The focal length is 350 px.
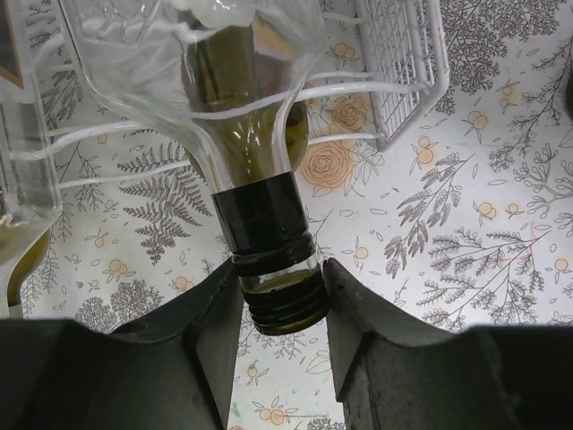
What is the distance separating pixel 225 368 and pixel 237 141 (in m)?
0.066

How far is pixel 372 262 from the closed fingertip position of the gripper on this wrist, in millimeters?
144

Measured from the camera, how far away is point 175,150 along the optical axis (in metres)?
0.289

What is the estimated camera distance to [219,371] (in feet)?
0.301

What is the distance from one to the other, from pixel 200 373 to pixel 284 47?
88 millimetres

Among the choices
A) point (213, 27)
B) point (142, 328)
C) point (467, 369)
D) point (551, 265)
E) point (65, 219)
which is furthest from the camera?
point (65, 219)

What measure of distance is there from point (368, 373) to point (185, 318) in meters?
0.042

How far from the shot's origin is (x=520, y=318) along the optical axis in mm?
264

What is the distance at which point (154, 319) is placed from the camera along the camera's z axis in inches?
3.12

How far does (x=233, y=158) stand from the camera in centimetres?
10.5

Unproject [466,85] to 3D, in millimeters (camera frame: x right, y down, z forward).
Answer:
(137, -102, 265)

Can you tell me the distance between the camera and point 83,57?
0.092 meters

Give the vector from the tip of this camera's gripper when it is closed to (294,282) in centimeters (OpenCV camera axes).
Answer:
(0.4, 0.1, -3.9)

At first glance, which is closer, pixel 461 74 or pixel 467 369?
pixel 467 369

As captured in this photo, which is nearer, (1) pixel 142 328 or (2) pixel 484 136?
(1) pixel 142 328

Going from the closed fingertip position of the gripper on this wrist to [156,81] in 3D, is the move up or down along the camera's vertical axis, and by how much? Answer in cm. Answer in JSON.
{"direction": "up", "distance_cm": 5.7}

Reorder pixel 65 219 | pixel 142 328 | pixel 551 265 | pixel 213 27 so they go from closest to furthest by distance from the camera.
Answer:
1. pixel 142 328
2. pixel 213 27
3. pixel 551 265
4. pixel 65 219

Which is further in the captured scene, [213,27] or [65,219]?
[65,219]

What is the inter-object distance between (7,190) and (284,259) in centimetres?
9.2

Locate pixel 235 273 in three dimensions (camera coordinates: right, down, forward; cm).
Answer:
(-1.8, 1.9, 11.8)

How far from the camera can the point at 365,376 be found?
0.068m

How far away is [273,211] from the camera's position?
4.26 inches

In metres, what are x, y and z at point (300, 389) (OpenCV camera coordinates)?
(0.010, 0.139, 0.283)

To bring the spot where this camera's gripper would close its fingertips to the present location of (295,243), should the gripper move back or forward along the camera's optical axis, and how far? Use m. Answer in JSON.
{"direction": "back", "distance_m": 0.038}

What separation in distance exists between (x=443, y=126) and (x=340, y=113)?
0.261 feet

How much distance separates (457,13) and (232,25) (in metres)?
0.248

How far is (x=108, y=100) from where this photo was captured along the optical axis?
0.325 ft
